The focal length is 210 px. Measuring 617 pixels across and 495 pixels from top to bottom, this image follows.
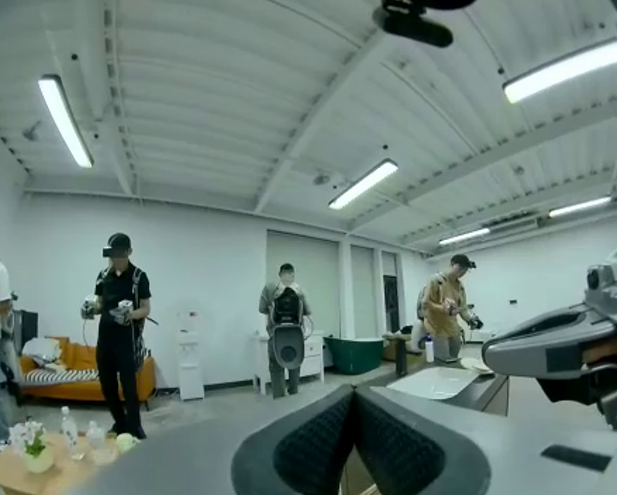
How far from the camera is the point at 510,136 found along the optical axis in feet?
5.410

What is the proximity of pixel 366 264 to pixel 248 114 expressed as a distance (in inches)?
143.37

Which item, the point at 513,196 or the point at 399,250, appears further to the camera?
the point at 399,250

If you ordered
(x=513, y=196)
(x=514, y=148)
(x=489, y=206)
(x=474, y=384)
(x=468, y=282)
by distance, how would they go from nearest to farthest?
(x=474, y=384)
(x=514, y=148)
(x=513, y=196)
(x=489, y=206)
(x=468, y=282)

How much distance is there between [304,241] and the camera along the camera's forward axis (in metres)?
4.043

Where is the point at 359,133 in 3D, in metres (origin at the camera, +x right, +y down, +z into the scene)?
(0.492, -1.204, 2.108)

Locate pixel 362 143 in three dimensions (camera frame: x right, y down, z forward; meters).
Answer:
(0.557, -1.166, 2.245)

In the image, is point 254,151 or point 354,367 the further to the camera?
point 354,367

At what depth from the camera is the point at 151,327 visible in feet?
8.123

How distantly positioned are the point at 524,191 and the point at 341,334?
418.0 cm

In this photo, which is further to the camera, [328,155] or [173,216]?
[173,216]

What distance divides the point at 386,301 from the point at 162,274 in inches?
167.45

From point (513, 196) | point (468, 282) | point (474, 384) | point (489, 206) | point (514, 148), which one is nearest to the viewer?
point (474, 384)

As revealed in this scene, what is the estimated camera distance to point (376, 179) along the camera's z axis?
2.308 meters

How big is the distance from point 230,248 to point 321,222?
5.438ft

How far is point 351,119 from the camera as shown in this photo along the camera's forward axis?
1951mm

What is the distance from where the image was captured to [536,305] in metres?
2.588

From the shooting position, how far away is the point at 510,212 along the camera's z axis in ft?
9.023

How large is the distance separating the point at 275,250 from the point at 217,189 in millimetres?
1322

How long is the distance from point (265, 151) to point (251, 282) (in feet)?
6.138

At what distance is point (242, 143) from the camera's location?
2310 millimetres

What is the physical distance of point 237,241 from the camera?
3.379m

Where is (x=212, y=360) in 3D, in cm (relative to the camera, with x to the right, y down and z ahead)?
(-140.5, 150.8, 267.1)
